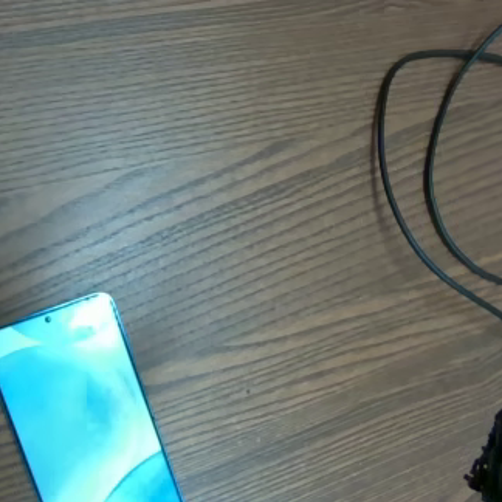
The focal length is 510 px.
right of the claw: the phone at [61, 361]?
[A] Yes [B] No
[B]
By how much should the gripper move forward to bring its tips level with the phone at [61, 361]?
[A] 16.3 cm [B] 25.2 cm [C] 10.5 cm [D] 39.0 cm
[A]
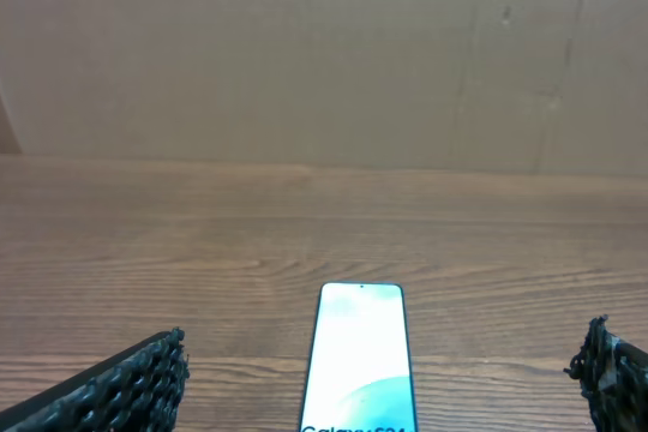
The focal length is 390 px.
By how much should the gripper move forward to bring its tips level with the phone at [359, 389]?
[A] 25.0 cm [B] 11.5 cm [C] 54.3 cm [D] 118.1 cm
[B]
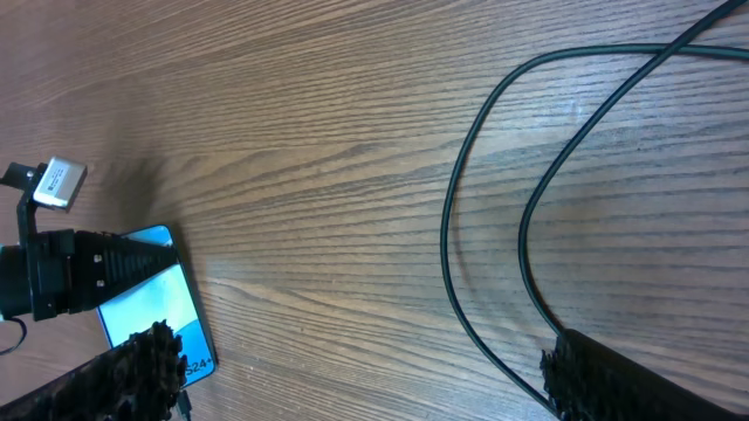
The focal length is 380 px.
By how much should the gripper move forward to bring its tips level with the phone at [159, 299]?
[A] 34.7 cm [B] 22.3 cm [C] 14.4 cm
[B]
